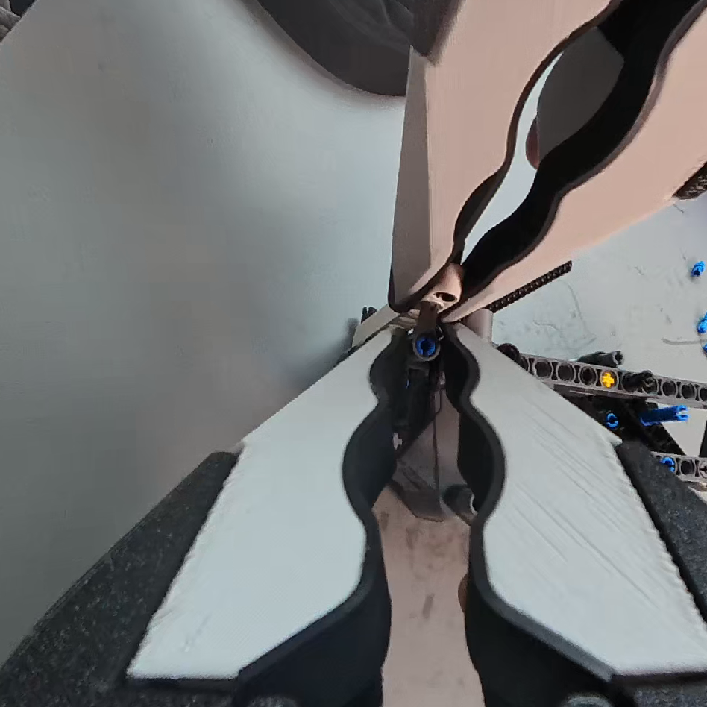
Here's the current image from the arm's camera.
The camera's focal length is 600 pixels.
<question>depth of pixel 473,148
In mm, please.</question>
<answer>Roughly 119 mm.</answer>
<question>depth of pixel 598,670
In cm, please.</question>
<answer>Somewhere near 5.9 cm.</answer>
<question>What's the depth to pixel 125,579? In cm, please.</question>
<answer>I'd say 7.6 cm.</answer>
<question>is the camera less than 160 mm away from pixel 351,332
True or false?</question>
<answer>false</answer>
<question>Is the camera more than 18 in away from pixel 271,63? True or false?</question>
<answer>false</answer>
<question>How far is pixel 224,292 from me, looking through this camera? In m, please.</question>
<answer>Roughly 0.197 m.</answer>
